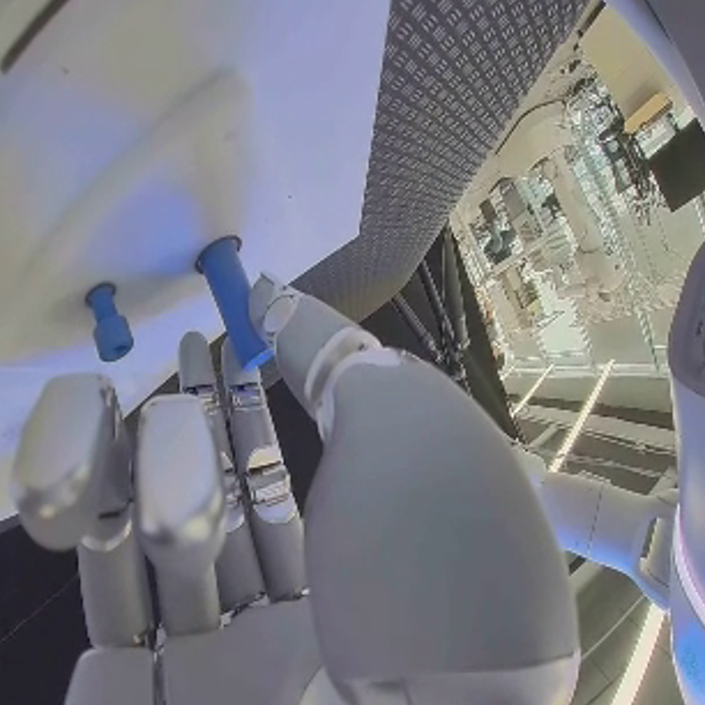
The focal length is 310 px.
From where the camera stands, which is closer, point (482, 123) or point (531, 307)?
point (482, 123)

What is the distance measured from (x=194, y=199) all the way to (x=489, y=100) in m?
0.166

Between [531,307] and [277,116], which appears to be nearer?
[277,116]

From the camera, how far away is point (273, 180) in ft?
0.387

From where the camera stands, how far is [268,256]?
0.551 feet

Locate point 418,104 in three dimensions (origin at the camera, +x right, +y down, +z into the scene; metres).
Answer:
(0.033, -0.097, 0.136)

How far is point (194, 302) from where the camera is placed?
5.87 inches

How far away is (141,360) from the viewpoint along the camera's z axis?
0.153m

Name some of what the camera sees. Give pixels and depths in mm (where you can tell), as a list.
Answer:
- blue peg (231, 302): 119 mm
- board (58, 139)

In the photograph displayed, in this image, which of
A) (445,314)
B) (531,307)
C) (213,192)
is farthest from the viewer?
(531,307)

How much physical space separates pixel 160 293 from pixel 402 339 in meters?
0.620

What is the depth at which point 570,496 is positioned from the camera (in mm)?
385

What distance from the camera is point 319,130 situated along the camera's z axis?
0.366 ft

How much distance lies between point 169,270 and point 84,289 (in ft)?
0.119

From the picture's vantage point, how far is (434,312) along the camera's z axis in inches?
29.58

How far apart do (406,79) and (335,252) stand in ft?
0.431

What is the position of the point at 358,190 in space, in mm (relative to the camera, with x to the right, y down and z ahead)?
(4, -77, 177)

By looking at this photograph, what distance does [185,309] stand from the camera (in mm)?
147
